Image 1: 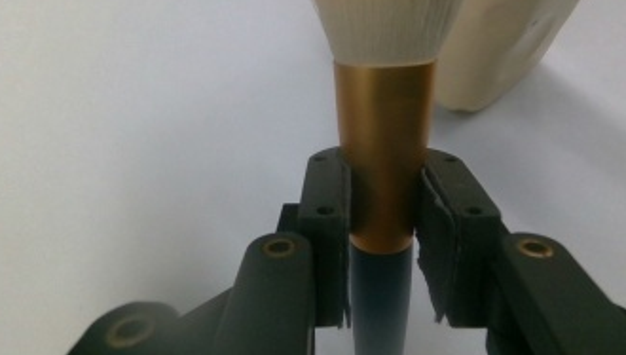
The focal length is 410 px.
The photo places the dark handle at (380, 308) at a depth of 99 millimeters.
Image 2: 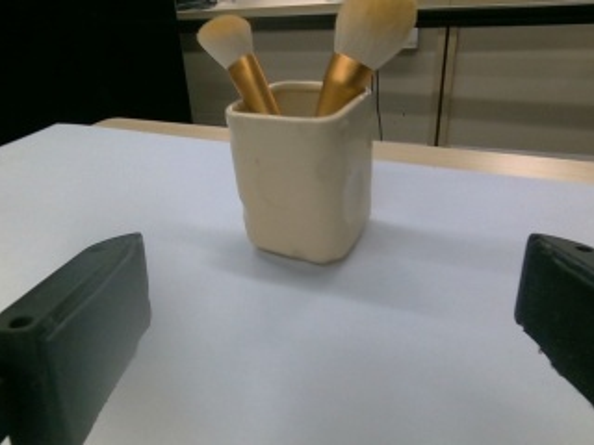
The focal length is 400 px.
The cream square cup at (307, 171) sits 245 millimeters from the camera.
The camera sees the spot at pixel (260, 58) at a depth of 1557 millimeters.
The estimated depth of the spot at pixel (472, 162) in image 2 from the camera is 458 millimeters.
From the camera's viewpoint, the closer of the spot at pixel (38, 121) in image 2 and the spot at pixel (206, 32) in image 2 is the spot at pixel (206, 32) in image 2.
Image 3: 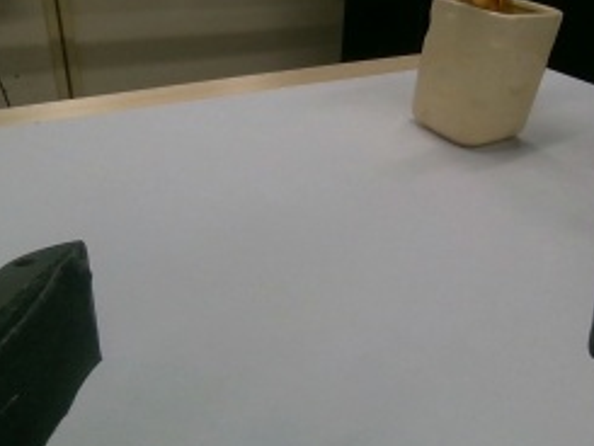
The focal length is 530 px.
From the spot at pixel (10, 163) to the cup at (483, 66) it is 353 millimeters.
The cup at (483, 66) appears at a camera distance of 406 millimeters.
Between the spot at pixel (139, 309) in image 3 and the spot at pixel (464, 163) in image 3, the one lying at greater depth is the spot at pixel (464, 163) in image 3.
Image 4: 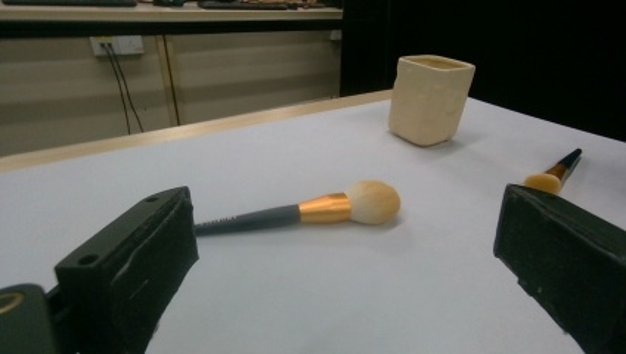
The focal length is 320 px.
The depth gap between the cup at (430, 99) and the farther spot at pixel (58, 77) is 733 millimeters.
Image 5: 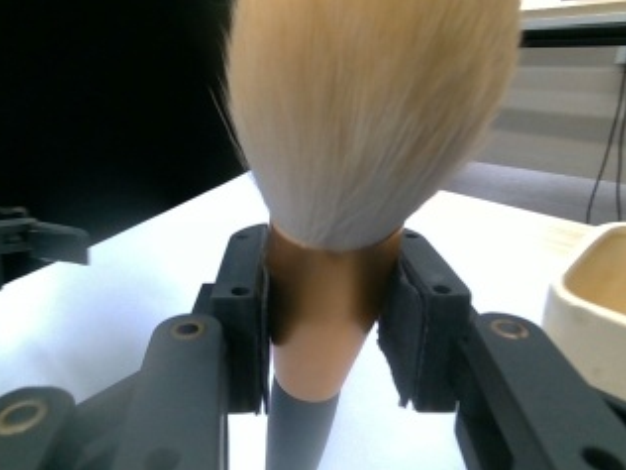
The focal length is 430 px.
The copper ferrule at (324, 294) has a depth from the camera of 83 millimeters.
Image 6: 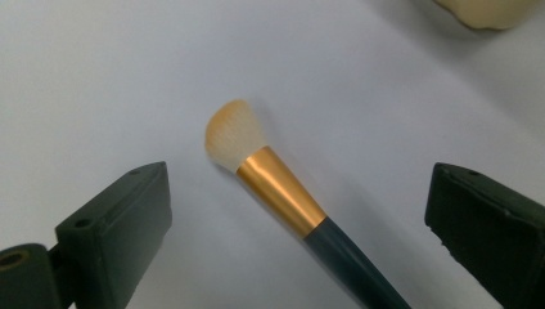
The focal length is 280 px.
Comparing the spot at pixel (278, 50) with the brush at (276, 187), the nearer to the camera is the brush at (276, 187).
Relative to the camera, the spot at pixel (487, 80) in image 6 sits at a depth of 149 millimeters.
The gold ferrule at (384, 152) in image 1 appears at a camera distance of 79 millimeters.
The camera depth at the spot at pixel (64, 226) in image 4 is 275 millimeters.
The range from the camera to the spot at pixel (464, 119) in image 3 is 432 millimeters.
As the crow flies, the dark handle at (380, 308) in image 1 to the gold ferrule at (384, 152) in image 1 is 41 millimeters.
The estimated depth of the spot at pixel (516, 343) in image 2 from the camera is 218 millimeters.
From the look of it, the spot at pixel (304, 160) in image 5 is 66 millimeters from the camera.
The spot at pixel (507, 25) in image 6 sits 145 millimeters from the camera.
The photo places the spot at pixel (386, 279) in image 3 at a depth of 287 millimeters.
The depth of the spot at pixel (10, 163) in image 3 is 360 millimeters.
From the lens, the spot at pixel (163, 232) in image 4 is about 74 millimeters away.
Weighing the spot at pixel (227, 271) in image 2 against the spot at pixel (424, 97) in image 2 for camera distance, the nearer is the spot at pixel (227, 271) in image 2.
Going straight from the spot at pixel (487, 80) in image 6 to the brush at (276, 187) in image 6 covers 127 millimeters.
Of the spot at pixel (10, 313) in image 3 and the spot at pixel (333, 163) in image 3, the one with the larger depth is the spot at pixel (333, 163) in image 3.
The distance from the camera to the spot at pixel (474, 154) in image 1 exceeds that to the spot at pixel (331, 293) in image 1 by 148 millimeters.
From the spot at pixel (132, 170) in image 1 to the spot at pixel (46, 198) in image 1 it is 44 millimeters.
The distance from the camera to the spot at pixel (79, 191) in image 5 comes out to 1203 millimeters.
